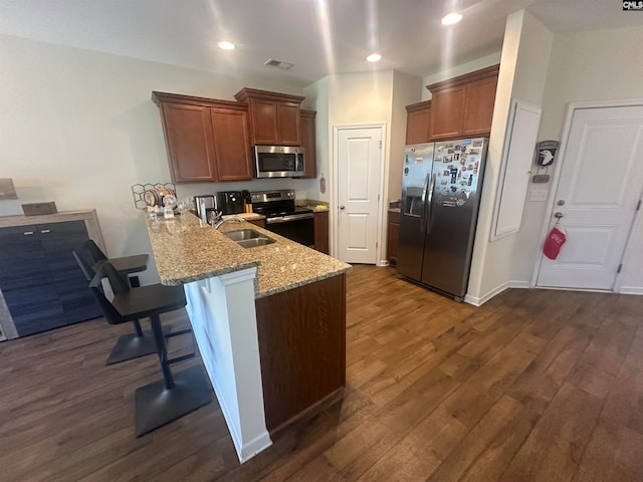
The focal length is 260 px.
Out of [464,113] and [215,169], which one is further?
[215,169]

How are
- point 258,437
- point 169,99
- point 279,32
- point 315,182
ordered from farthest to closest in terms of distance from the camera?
point 315,182, point 169,99, point 279,32, point 258,437

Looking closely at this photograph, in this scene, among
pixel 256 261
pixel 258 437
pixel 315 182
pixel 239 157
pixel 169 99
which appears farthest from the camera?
pixel 315 182

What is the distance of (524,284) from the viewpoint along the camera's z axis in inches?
130

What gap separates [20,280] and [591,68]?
5.89 metres

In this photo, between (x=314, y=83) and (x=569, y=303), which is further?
(x=314, y=83)

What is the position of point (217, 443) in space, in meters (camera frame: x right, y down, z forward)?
(-0.59, 1.15, 1.48)

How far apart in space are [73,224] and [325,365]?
8.99ft

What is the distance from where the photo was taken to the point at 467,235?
2730 millimetres

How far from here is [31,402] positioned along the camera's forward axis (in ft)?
5.77

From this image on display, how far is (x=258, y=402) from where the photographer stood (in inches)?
53.9

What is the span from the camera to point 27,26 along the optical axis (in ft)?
7.48

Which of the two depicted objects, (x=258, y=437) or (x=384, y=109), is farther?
(x=384, y=109)

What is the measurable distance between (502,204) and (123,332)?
3.98 metres

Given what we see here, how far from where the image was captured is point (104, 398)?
70.1 inches

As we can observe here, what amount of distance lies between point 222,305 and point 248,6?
2.35m

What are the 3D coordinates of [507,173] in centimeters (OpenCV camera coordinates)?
(186, -68, 258)

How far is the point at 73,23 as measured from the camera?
2.26 metres

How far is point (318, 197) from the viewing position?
429 centimetres

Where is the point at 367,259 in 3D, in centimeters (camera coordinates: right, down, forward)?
(74, 30, 417)

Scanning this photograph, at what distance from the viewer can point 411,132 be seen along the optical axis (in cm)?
374

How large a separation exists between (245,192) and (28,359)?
2.67 m

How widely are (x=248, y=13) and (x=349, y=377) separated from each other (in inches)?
119
